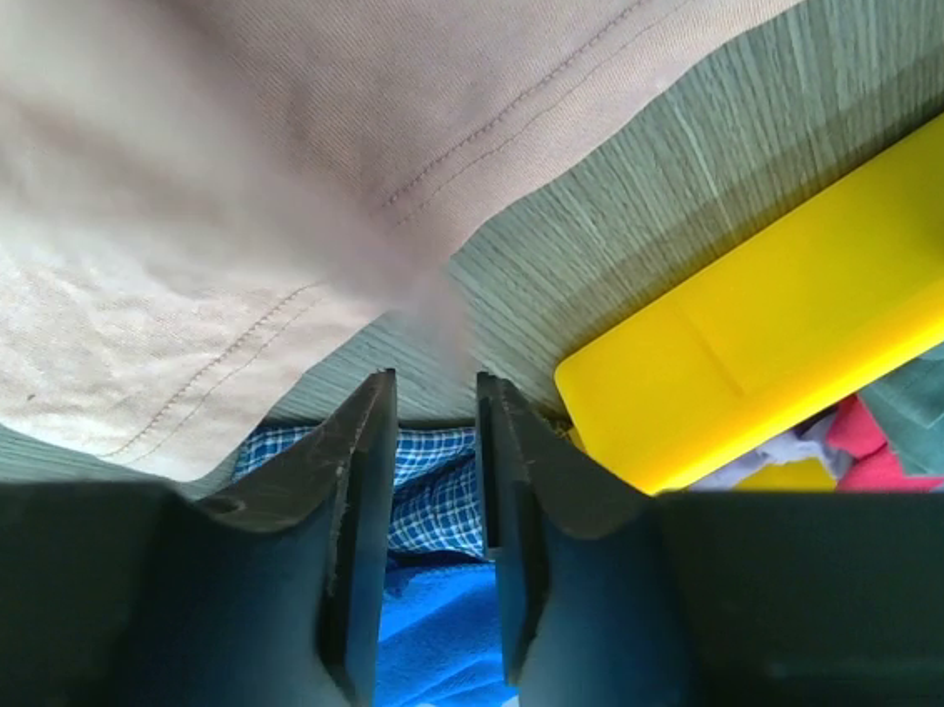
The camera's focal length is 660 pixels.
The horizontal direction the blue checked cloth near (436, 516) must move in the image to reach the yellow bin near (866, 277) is right.
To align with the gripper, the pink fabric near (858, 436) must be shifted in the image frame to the left.
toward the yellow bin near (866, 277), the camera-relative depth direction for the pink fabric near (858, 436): closer
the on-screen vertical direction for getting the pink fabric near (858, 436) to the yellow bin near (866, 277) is up
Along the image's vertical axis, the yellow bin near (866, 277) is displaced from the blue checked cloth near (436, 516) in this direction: up.
